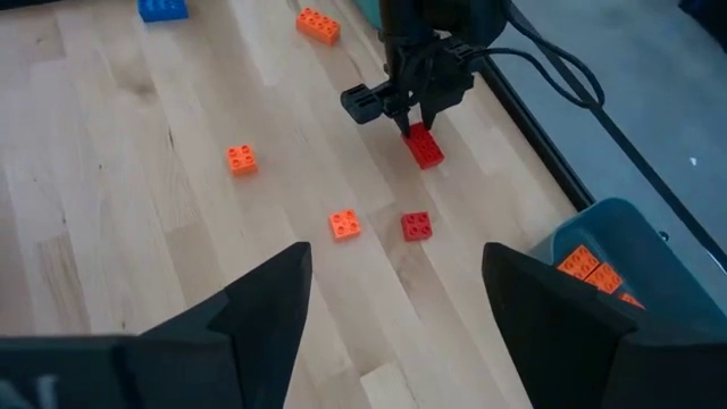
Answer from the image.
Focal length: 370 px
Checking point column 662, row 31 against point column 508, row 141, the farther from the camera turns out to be point column 662, row 31.
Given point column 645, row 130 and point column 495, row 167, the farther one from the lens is point column 645, row 130.
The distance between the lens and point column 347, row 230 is 449 millimeters.
